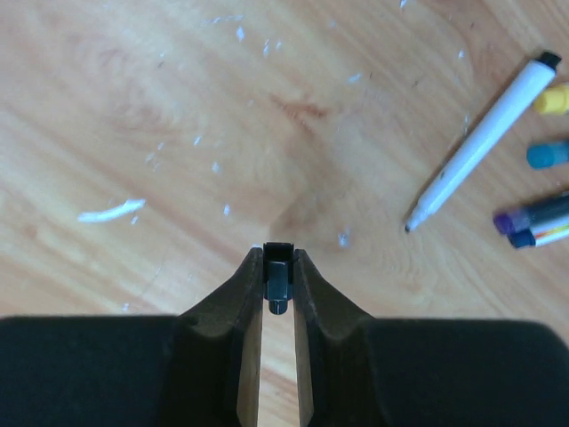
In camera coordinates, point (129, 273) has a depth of 0.182 m.
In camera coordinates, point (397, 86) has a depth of 0.134 m.
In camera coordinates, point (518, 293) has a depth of 0.184 m.
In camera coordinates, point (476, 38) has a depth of 0.125 m.
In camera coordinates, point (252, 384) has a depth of 0.077 m.
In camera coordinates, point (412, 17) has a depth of 0.123 m.
